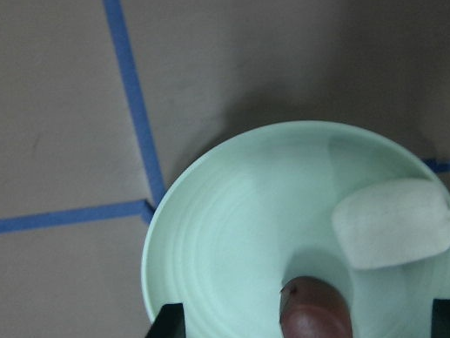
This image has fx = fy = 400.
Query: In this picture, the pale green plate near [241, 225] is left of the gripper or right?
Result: Left, I think.
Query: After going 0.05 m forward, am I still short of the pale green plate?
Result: yep
